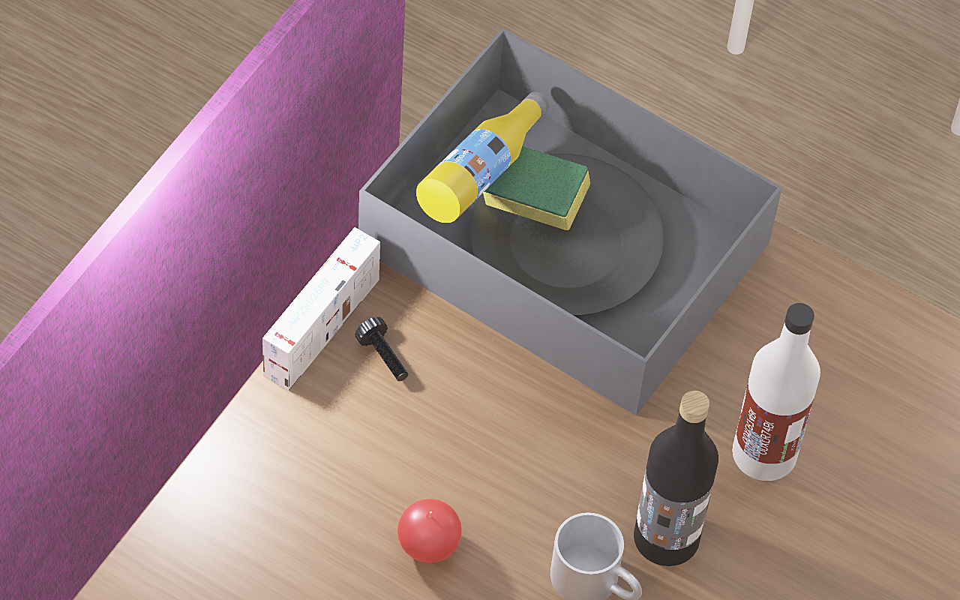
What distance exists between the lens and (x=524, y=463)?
3472 mm

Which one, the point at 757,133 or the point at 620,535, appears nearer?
the point at 620,535

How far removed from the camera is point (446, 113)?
3632 millimetres

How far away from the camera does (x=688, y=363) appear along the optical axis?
3.56m

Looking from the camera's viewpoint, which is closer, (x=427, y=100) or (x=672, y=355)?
(x=672, y=355)

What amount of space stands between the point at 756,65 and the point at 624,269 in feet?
4.18

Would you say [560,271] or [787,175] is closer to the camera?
[560,271]

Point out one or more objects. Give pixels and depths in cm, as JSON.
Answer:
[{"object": "bottle", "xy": [478, 160], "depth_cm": 352.6}, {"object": "mug", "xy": [590, 559], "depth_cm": 340.4}]

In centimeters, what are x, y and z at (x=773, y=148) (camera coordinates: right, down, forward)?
(46.2, -23.8, 472.1)

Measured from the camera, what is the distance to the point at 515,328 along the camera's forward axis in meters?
3.53

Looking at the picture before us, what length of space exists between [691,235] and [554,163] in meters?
0.19

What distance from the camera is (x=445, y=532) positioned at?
335.0 cm

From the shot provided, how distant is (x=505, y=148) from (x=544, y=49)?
1.27 m

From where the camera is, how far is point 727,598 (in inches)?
133.48

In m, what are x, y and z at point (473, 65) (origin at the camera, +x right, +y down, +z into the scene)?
(-0.008, -0.283, 3.626)

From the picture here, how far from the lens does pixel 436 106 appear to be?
3591mm

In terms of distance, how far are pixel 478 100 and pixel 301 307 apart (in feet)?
1.33

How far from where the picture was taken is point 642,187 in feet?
12.00
